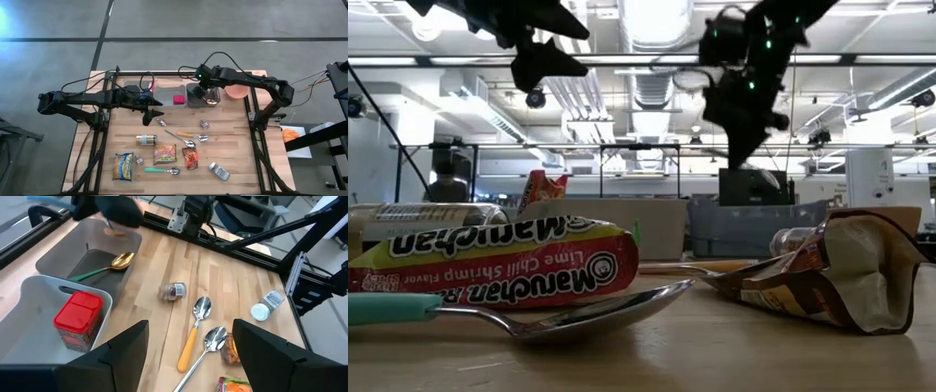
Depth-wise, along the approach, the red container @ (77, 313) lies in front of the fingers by 130 mm.
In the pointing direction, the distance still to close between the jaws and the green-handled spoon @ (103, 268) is 327 mm.
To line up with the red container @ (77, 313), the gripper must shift left.
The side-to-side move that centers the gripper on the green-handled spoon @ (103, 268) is 188 mm to the left.
